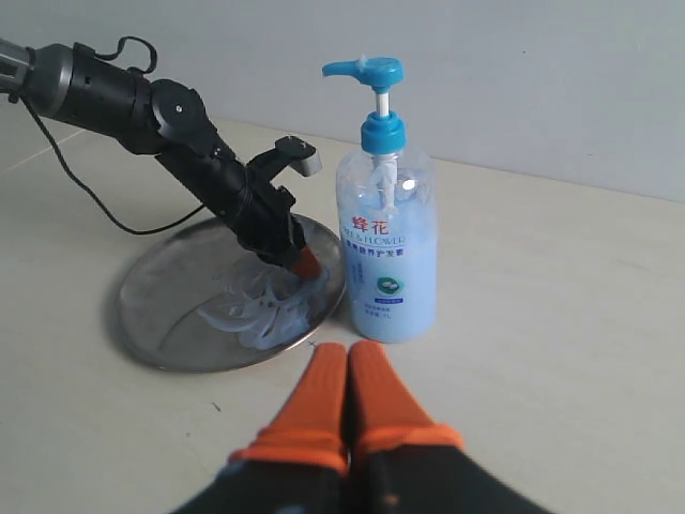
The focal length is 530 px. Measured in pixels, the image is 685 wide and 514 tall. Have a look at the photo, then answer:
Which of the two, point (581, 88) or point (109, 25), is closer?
point (581, 88)

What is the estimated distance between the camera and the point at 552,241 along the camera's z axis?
60.5cm

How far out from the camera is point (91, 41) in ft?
3.321

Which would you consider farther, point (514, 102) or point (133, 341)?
point (514, 102)

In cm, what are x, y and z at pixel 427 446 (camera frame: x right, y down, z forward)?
(1.2, 3.0, 7.6)

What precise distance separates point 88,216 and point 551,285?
610mm

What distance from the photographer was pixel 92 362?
53.5 centimetres

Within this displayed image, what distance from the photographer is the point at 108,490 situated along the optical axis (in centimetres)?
42.6

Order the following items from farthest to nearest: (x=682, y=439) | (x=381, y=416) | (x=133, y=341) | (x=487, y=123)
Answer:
(x=487, y=123)
(x=133, y=341)
(x=682, y=439)
(x=381, y=416)

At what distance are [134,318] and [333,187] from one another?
12.36 inches

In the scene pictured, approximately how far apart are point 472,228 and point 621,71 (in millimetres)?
234

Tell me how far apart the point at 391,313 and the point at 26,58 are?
1.160ft

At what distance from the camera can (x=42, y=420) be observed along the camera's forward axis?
0.486m

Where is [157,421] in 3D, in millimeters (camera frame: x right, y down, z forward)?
(-163, 163, 472)

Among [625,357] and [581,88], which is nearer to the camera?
[625,357]

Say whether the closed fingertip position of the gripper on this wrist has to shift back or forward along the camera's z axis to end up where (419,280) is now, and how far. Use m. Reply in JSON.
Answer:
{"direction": "forward", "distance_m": 0.349}

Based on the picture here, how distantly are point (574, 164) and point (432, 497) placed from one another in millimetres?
691

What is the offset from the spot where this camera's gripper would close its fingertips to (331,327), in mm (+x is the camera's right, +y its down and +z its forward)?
(-12, 57, 419)

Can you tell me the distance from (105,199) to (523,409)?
631 mm

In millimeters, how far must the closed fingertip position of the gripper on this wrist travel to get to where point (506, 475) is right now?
341

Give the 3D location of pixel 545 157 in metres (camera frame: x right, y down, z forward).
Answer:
(0.267, -0.105, 0.694)

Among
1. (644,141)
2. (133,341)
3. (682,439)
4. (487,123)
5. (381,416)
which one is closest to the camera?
(381,416)

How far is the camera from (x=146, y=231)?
0.704 m

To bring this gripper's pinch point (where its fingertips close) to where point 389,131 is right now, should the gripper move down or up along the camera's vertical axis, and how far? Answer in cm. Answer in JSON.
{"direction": "up", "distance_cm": 11.6}

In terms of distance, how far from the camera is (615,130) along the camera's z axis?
0.629 m

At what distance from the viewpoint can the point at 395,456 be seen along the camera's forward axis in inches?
2.88

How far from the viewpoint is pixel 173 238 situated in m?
0.667
